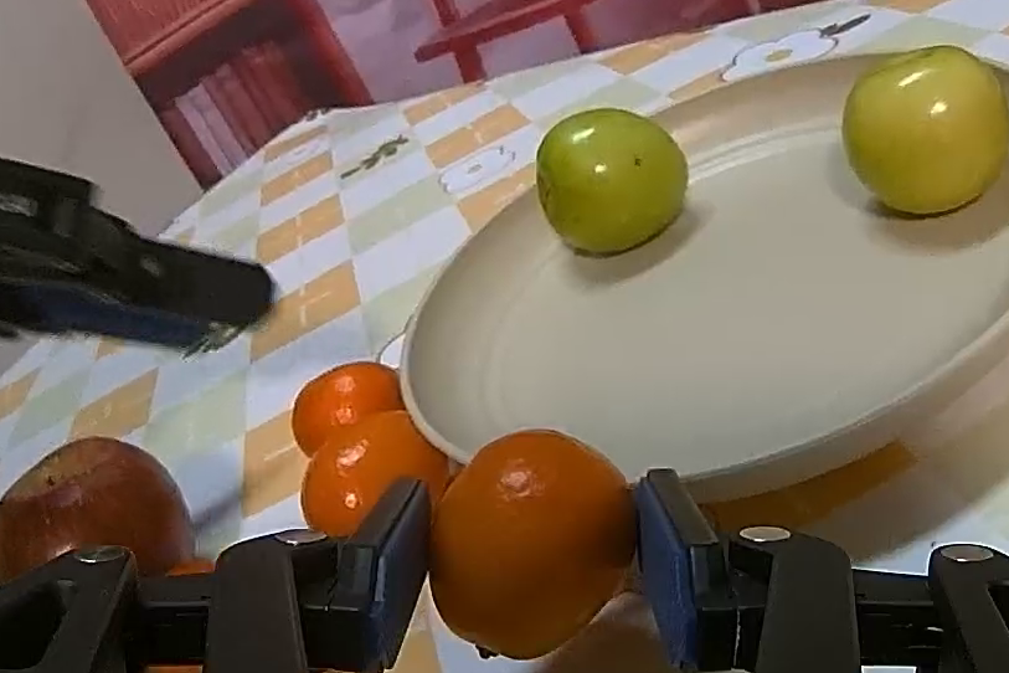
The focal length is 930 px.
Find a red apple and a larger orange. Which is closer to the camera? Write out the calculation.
Red apple: at (89, 493), depth ≈ 22.2 cm
Larger orange: at (344, 392), depth ≈ 25.6 cm
Depths: 22.2 < 25.6
Closer to the camera: red apple
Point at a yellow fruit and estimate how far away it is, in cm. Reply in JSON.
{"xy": [923, 123], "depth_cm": 22.0}
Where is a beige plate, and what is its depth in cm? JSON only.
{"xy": [786, 325], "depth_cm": 23.4}
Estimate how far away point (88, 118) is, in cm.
117.6
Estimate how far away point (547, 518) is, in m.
0.134
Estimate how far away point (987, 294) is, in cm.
20.3
